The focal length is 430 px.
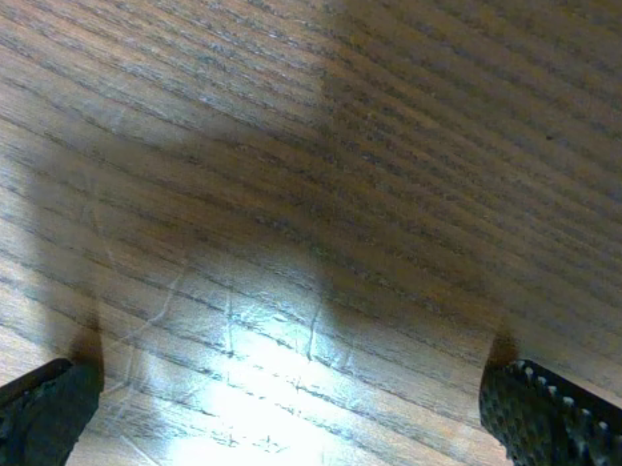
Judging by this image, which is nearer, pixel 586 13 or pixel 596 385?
pixel 586 13

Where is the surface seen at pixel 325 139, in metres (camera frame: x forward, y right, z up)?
(0.079, 0.003, 0.017)

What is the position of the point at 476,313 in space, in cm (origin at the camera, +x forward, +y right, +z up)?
(9.1, 3.4, -1.7)

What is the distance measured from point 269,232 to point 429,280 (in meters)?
0.034

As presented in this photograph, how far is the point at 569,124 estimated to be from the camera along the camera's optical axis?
0.080m

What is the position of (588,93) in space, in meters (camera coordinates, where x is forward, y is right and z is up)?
(0.079, 0.049, 0.025)

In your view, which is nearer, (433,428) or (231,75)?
(231,75)

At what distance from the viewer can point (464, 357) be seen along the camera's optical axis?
0.094 metres

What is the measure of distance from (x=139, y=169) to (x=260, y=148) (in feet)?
0.076

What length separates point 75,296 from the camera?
0.286 ft

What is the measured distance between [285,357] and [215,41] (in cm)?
6.4

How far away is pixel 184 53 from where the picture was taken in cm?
7.4

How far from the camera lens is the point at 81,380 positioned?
0.298 feet

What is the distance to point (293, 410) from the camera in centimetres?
9.7

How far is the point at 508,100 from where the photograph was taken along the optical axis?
7.8 centimetres

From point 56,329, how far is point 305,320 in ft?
0.174

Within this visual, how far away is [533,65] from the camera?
0.252 feet

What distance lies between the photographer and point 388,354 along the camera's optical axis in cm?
9.3

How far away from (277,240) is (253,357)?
2.7 centimetres

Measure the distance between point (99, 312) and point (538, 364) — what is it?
0.304 ft

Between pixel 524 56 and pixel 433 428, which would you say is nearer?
pixel 524 56
